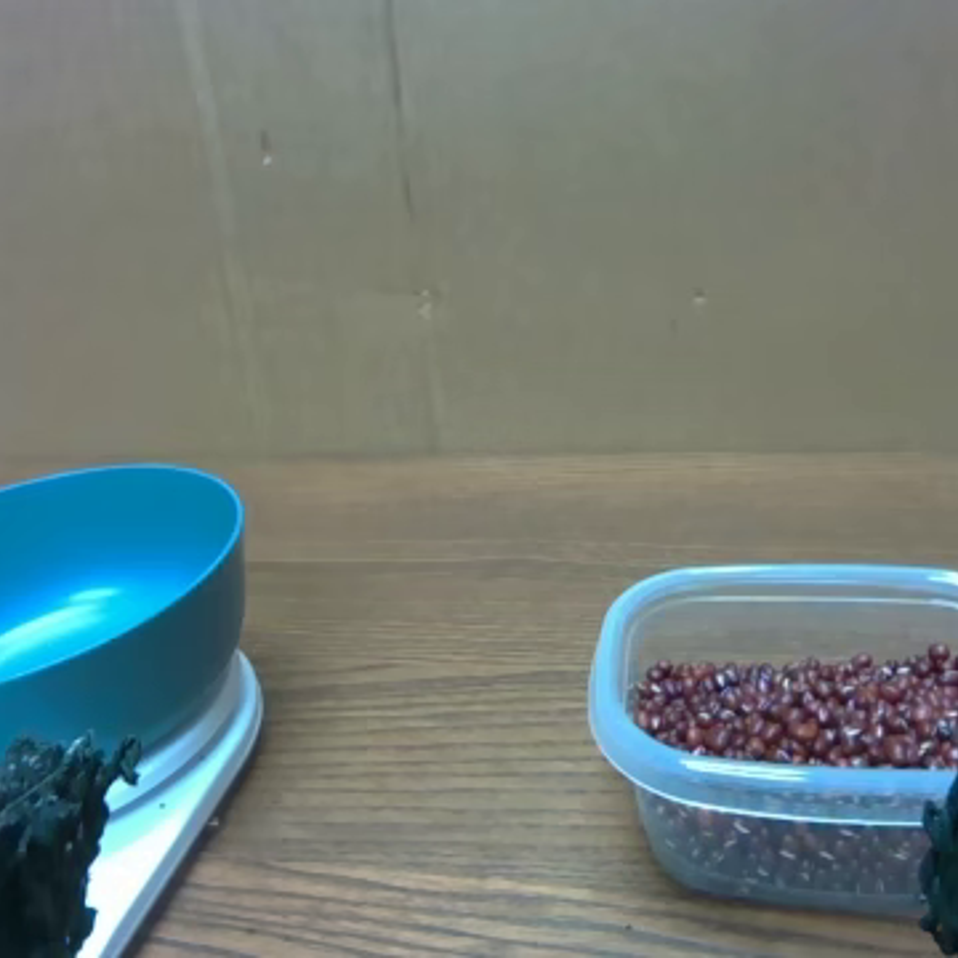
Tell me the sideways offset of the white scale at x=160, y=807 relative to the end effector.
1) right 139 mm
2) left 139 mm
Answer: 2)
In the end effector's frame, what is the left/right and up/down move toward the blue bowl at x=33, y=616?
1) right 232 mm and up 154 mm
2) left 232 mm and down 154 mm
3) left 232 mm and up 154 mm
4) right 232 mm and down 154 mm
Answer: 2)
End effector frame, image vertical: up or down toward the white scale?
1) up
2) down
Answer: 2)
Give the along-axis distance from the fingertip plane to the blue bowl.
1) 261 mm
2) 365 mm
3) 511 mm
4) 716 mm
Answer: 1)
